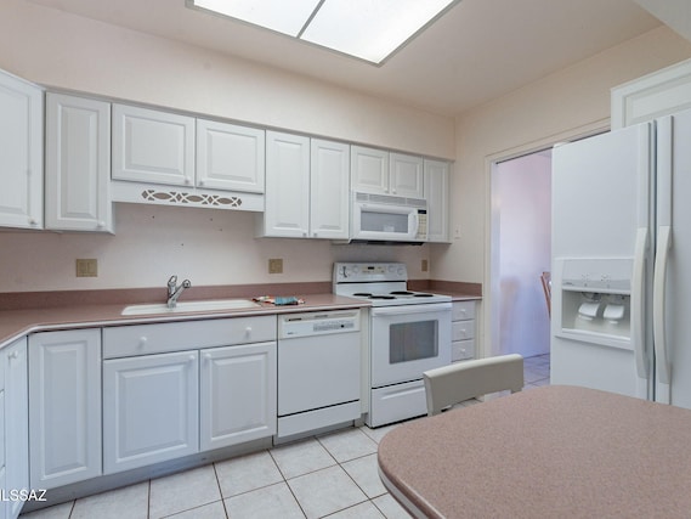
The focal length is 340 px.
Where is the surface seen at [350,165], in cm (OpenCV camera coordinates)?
(3, -73, 267)

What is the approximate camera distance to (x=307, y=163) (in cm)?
248

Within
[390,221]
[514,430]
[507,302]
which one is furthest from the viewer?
[507,302]

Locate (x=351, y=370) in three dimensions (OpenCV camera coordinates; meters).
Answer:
(0.04, 0.75, 2.34)

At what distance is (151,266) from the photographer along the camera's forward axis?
7.24 feet

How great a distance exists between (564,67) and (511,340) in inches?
108

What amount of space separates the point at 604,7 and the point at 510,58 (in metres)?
0.53

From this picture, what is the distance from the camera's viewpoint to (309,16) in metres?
1.84

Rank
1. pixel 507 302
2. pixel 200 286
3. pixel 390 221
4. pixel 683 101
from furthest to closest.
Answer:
pixel 507 302 → pixel 390 221 → pixel 200 286 → pixel 683 101

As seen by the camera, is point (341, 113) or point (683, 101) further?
point (341, 113)

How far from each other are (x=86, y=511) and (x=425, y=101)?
3.42 meters

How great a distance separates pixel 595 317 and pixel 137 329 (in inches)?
87.7

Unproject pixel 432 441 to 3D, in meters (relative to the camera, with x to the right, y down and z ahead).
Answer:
(0.17, 0.36, 0.69)

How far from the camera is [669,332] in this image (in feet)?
4.47

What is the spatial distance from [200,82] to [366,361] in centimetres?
213

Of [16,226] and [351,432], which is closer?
[16,226]

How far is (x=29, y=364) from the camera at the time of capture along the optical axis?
145 cm

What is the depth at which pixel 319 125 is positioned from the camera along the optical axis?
253cm

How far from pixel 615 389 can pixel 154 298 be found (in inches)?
99.1

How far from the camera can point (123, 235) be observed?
2.14m

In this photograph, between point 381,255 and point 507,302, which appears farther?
point 507,302

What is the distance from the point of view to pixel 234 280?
8.17 ft

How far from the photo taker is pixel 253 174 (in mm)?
2266
